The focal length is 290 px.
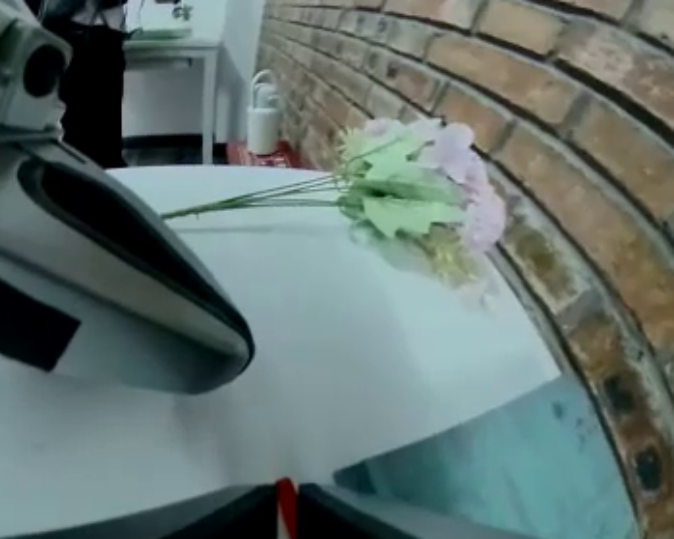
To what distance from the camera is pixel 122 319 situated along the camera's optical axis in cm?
5.3

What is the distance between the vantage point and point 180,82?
4.860ft

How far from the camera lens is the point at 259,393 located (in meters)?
0.128

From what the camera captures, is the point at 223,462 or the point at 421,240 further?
the point at 421,240

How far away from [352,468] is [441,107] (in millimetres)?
412

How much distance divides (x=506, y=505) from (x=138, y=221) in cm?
18.0

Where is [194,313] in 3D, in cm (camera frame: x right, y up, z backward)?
(-3.8, -1.1, -7.1)

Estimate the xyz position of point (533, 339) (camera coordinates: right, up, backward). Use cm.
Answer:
(17.5, -5.2, -23.4)

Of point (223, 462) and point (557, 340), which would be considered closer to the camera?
point (223, 462)

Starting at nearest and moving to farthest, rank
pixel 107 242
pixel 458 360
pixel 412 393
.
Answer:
pixel 107 242, pixel 412 393, pixel 458 360

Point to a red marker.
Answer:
[286,501]

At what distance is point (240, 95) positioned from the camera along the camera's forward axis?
1.594 m

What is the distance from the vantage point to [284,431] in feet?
0.387

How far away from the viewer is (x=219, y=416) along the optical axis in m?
0.113

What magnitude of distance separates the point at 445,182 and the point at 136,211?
193mm

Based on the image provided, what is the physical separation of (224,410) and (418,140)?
0.222m

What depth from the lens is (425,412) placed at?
149mm

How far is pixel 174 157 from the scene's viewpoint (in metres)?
1.665
